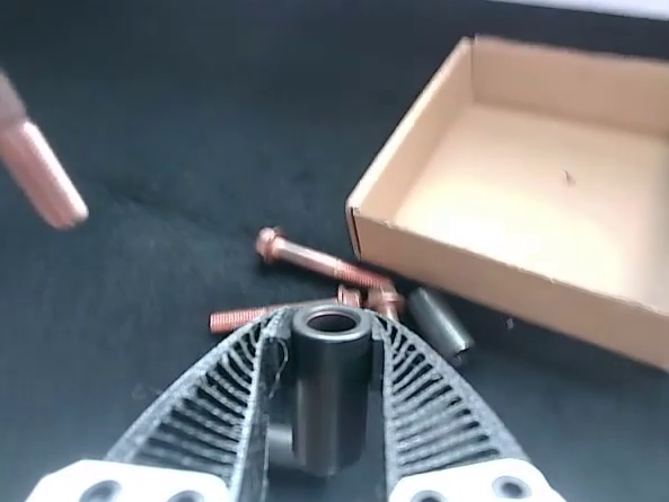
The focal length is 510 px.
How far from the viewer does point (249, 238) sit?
292 millimetres

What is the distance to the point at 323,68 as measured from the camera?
0.37 meters

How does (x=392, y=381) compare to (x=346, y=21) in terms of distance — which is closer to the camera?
(x=392, y=381)

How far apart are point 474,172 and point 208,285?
0.528ft

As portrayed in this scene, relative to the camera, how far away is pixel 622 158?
0.28m

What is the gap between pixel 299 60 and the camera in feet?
1.25

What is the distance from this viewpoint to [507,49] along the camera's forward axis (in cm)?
30.0

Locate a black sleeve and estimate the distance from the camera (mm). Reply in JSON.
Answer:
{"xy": [326, 399], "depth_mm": 121}

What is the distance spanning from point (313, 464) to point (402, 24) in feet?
1.14

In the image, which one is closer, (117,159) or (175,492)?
(175,492)

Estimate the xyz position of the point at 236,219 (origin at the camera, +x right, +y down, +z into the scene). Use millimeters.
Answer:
(-58, -19, 301)

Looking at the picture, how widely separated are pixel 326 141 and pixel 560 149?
13.8 cm

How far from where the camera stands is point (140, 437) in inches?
3.36

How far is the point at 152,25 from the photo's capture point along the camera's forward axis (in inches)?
17.46

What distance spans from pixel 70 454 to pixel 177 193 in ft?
0.51

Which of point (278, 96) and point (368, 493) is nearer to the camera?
point (368, 493)

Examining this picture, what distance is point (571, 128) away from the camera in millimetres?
299

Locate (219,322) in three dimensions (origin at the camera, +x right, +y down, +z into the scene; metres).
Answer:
(-0.055, 0.034, 0.244)
